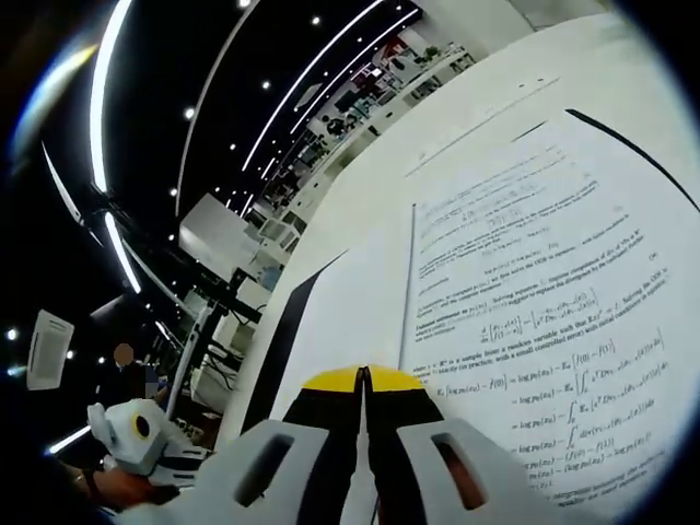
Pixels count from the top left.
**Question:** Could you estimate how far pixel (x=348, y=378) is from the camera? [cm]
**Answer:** 9.4 cm.

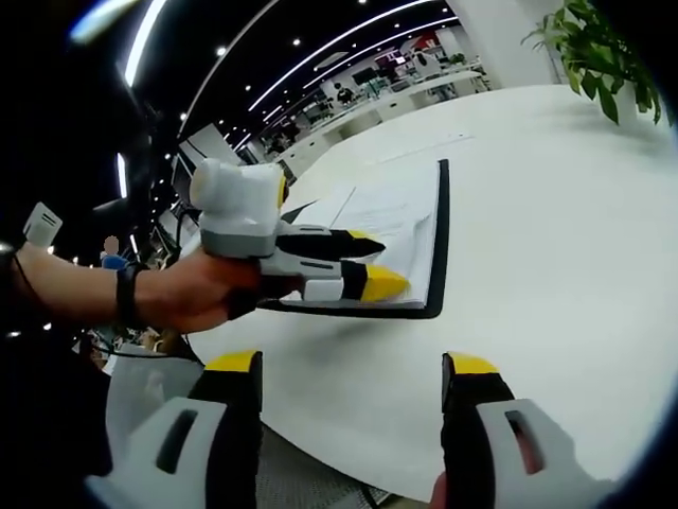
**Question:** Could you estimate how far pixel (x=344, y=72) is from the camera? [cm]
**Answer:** 424.2 cm.

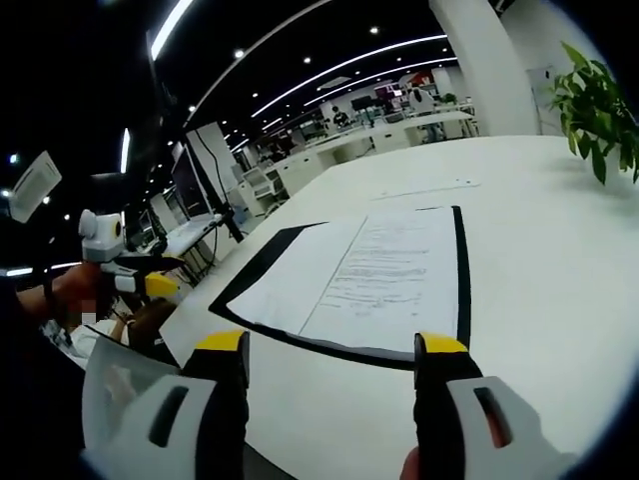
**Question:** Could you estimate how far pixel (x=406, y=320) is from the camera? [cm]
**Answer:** 20.9 cm.

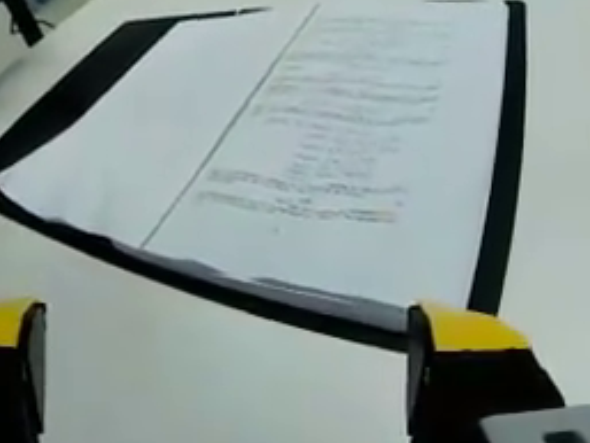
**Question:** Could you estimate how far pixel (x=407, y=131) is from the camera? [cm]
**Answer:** 29.5 cm.

